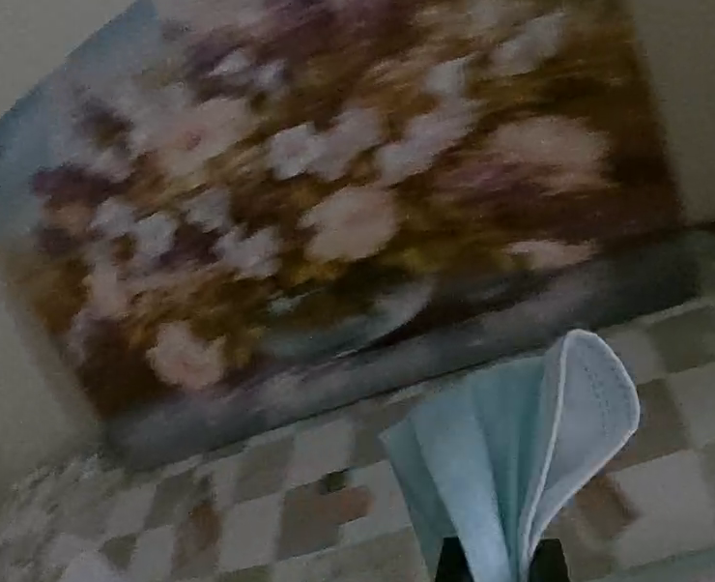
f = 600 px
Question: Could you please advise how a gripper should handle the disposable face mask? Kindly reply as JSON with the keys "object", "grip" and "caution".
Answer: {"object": "face mask", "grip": "pinch the fabric gently but firmly", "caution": "avoid tearing it or snagging it on nearby things"}

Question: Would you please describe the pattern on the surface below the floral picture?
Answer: It has a checkered pattern of lighter and darker squares.

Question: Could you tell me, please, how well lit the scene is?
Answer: Dim, rather dark lighting.

Question: Using depth, how far is the point at (x=284, y=107) from the light blue face mask at pixel (x=531, y=451)? [cm] Write numbers in words.
Answer: thirty-eight centimetres

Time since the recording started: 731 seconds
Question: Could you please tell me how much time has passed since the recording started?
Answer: 731 seconds

